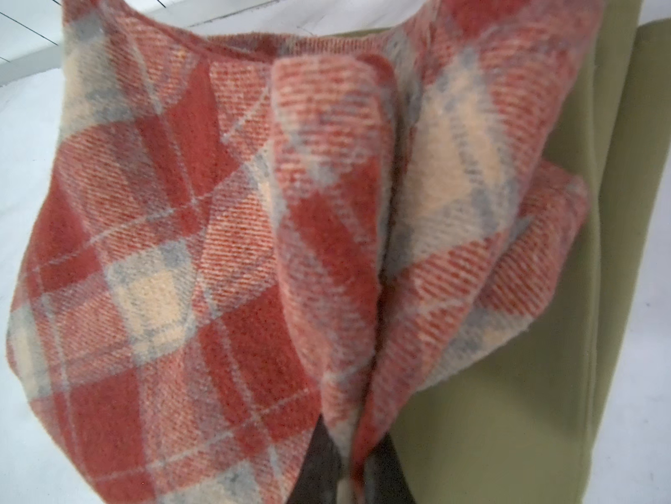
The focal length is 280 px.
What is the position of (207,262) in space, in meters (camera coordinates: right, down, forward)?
(-0.050, 0.004, 0.113)

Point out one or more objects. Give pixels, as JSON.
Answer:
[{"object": "folded olive skirt", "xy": [525, 415]}]

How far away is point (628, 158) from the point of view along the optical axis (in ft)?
0.356

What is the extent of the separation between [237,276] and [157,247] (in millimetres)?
38

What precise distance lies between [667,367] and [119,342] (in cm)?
23.0

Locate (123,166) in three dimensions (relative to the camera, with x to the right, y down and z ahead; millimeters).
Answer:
(-83, -32, 114)

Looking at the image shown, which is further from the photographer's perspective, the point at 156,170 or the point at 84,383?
the point at 84,383

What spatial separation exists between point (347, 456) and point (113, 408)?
0.397ft

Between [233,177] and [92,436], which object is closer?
[233,177]

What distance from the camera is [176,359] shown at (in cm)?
12.0

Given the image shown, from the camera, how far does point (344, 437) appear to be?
0.069m

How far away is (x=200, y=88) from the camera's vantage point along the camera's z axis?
0.107 m

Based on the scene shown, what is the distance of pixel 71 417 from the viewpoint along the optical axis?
0.449 feet

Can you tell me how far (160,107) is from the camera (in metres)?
0.110

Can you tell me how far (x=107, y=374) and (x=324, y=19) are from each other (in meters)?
0.199

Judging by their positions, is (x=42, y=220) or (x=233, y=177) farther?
(x=42, y=220)

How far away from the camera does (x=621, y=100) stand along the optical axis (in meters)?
0.107

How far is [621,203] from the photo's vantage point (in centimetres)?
11.0
